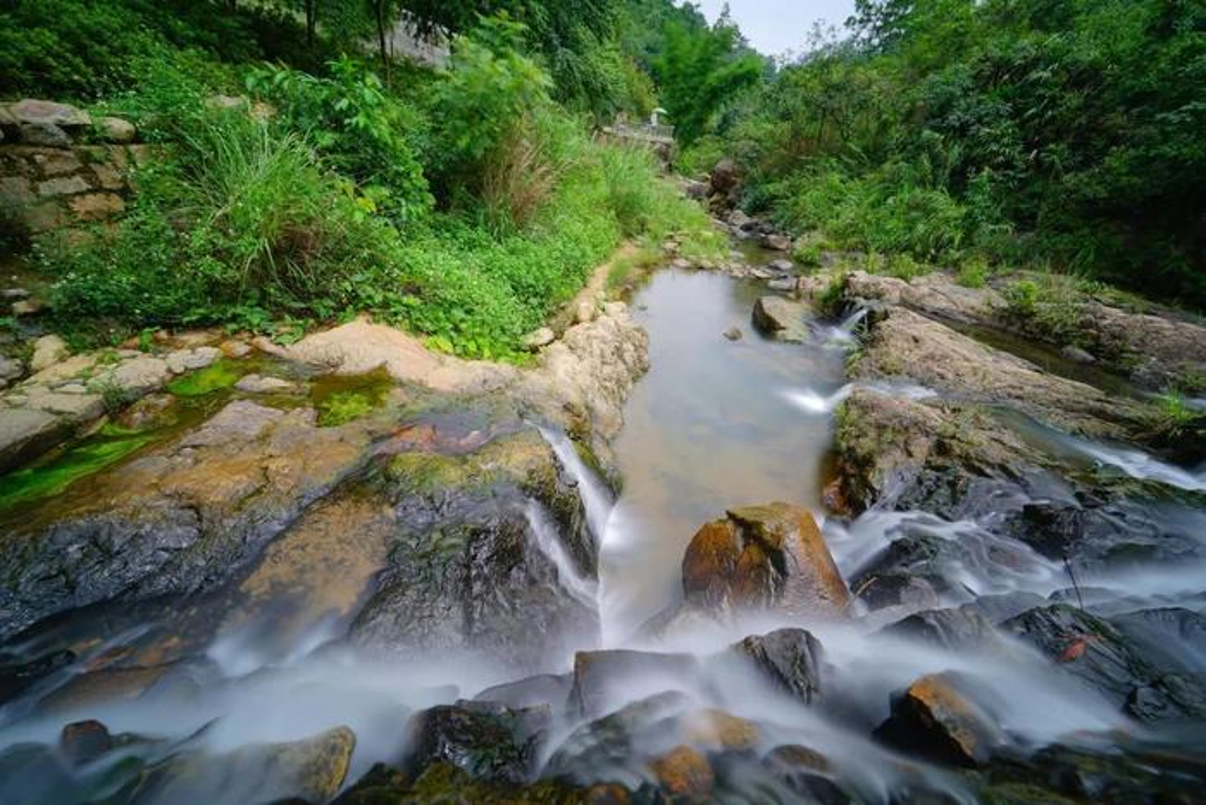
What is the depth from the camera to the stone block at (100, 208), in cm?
344.1
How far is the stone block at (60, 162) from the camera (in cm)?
327.3
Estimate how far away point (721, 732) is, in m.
1.829
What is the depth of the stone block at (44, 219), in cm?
320.9
